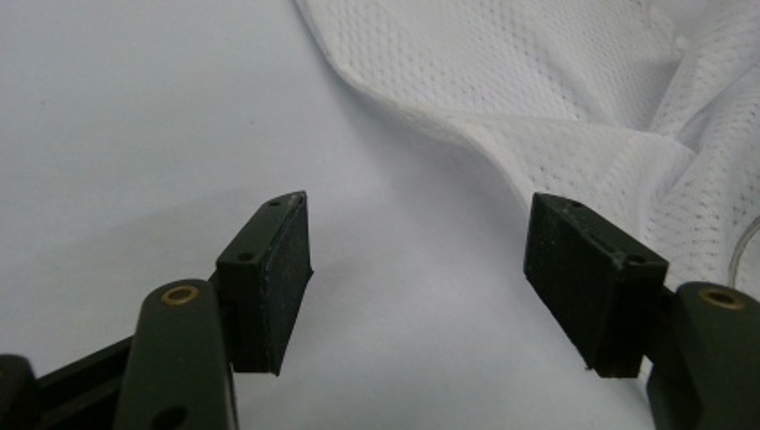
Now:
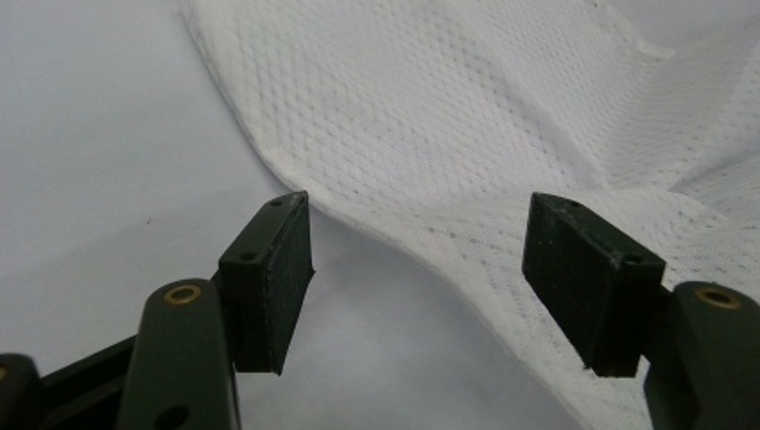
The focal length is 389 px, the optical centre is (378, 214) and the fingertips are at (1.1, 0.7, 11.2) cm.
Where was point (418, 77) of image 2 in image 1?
[471, 39]
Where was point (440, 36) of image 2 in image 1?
[491, 8]
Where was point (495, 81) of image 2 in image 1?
[538, 50]
